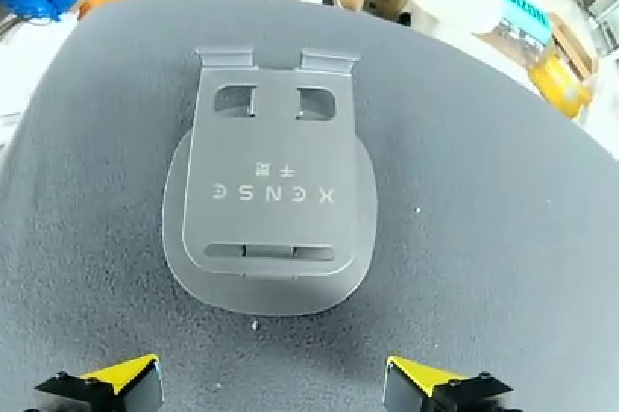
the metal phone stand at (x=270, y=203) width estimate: 8.4 centimeters
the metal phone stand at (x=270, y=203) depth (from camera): 10.4 centimeters
